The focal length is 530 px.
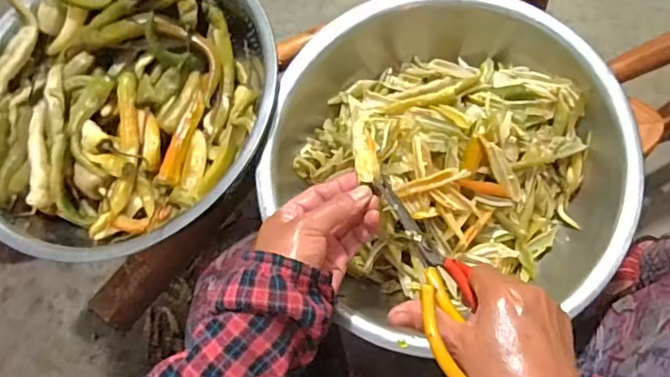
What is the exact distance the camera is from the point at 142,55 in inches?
24.85

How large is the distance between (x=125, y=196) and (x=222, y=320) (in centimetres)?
27.4

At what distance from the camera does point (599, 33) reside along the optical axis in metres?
1.039

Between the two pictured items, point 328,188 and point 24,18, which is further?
point 24,18

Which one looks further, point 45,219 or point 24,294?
point 24,294

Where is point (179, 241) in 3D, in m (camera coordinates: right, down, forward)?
(-0.169, 0.060, 0.615)

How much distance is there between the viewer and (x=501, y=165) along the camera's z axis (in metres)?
0.489

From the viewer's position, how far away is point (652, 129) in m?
0.560

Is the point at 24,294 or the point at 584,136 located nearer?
the point at 584,136

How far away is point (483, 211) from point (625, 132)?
0.154 meters

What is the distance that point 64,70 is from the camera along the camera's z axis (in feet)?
2.029

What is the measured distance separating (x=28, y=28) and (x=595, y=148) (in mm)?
617

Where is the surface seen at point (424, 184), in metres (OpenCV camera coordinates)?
(0.085, -0.004, 0.487)

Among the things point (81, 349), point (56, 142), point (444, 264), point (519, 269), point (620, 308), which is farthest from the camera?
point (81, 349)

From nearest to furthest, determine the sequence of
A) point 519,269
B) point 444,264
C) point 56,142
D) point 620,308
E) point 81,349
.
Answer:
point 444,264 → point 620,308 → point 519,269 → point 56,142 → point 81,349

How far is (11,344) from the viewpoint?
0.996 m

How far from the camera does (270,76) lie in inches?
20.80

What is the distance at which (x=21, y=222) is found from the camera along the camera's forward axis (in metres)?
0.578

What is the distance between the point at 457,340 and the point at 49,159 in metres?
0.462

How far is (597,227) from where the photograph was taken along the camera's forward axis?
492 mm

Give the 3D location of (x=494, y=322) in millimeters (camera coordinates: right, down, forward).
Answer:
(108, 91, 342)

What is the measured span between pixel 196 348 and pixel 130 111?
0.332m

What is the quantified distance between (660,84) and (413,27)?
72.4 centimetres
